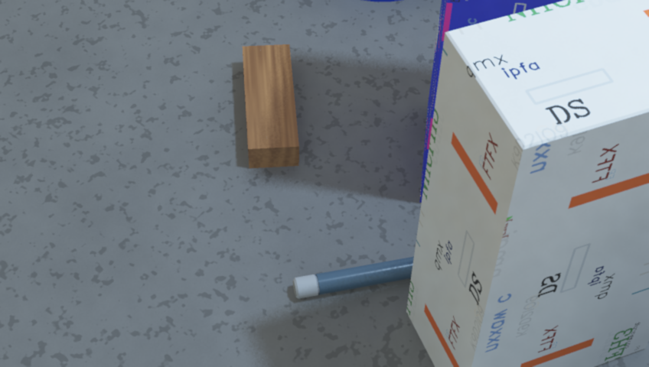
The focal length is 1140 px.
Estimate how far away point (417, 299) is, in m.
0.518
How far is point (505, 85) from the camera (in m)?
0.384
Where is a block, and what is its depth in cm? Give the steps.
Position in the image: (270, 106)
Opposite edges: (246, 107), (295, 104)
Size in the image = √((295 - 246)² + (107 - 104)²) = 49 px
Real size ≈ 2.6 cm
Distance = focal length · real size / size in the image = 1140 · 2.6 / 49 = 60.5 cm
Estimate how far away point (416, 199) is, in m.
0.584
